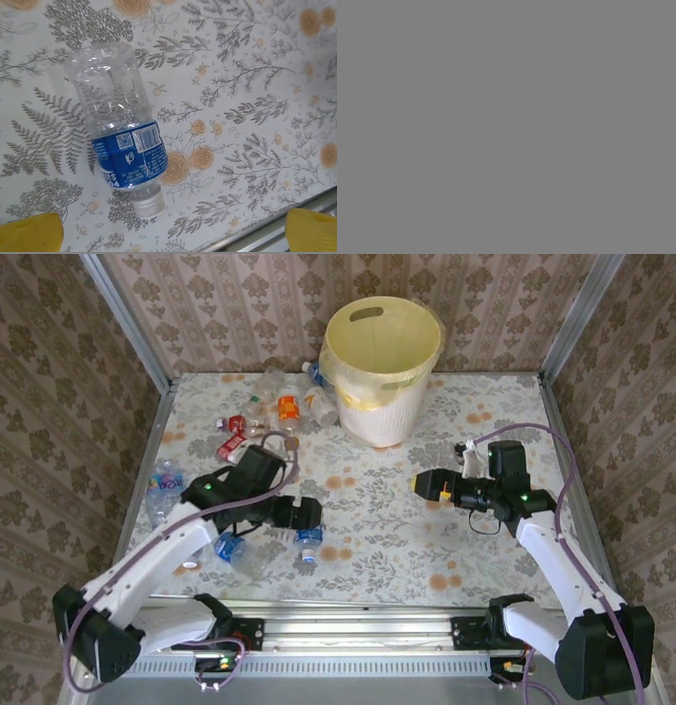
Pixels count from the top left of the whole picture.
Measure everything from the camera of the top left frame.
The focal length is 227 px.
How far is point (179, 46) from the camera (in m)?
0.264
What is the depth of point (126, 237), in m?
0.254
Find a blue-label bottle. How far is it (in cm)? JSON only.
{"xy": [122, 130], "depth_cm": 18.7}
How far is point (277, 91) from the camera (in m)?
0.313
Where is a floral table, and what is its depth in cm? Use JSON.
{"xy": [258, 116], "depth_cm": 30.5}
